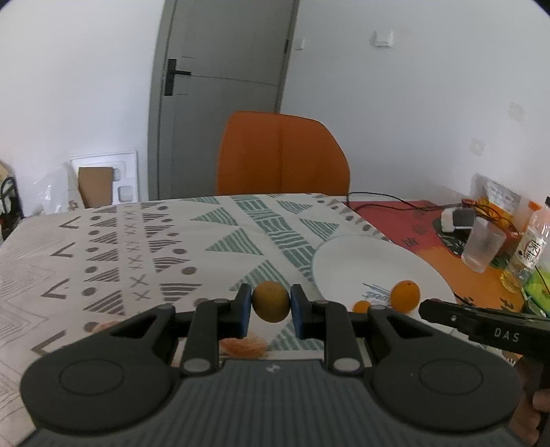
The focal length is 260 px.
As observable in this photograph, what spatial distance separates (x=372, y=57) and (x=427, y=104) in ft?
1.26

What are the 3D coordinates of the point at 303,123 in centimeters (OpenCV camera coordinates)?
(10.6, -36.8, 83.5)

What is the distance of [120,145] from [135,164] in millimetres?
166

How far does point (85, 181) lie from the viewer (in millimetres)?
1252

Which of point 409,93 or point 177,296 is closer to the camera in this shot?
point 177,296

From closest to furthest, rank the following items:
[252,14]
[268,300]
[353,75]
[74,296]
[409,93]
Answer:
[268,300] < [74,296] < [409,93] < [353,75] < [252,14]

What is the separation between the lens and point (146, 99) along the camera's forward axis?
4.131ft

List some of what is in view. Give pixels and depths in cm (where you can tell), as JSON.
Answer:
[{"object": "yellow-brown round fruit", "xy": [271, 302], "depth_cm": 13.2}, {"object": "plastic cup", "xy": [483, 246], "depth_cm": 40.1}, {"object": "orange chair", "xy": [282, 155], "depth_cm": 82.2}, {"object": "white plate", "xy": [347, 261], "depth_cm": 34.8}, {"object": "bottle", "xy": [529, 248]}, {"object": "smaller orange fruit", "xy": [362, 306]}]

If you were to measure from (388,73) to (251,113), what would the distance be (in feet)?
2.17

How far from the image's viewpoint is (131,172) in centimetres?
141.0

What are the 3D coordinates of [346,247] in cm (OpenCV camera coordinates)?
(10.6, 2.5, 35.8)

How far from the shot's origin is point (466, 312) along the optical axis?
145 millimetres

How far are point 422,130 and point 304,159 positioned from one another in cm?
48.3

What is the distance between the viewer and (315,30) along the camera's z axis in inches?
47.59

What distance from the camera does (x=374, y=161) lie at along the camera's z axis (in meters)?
1.05

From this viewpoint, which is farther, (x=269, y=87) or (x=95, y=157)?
(x=269, y=87)

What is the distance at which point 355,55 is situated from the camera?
3.296ft

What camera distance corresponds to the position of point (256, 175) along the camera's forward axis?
2.479ft
